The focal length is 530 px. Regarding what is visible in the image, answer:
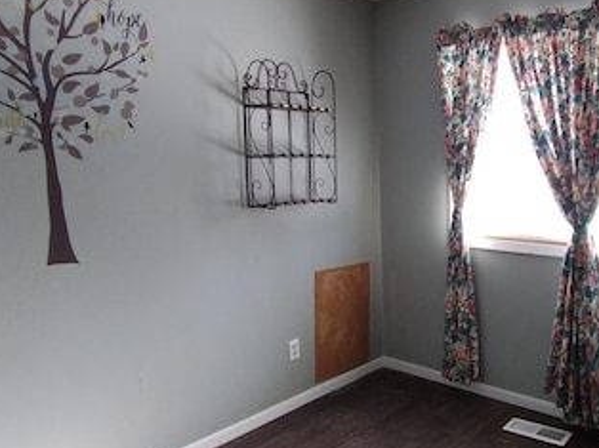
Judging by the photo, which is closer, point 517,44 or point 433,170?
point 517,44

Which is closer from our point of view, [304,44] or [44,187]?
[44,187]

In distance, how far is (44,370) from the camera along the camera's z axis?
2396 mm

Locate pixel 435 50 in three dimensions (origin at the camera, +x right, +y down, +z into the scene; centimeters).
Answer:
(84, -106, 309)

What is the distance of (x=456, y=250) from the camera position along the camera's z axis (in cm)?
303

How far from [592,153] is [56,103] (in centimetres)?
236

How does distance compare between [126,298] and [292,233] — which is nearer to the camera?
[126,298]

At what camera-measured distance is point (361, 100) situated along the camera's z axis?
3.41 meters

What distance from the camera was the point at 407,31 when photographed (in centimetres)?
323

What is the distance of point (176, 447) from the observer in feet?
9.03

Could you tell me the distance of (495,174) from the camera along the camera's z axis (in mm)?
2943

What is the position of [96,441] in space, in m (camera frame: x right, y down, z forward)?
(-0.82, 0.93, 2.53)

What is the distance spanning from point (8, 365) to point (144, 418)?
2.05 feet

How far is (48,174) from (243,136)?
90 cm

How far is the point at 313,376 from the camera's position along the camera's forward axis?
3.28 metres

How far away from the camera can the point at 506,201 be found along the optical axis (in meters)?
2.91

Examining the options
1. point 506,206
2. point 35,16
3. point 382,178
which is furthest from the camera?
point 382,178

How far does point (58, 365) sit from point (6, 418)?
24 centimetres

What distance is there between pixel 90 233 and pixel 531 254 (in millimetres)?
2152

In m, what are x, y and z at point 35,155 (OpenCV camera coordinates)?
(-0.97, -0.27, 2.32)

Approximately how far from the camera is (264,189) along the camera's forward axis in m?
2.99

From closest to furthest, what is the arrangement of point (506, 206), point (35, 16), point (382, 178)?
point (35, 16) < point (506, 206) < point (382, 178)

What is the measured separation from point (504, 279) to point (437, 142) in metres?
0.93
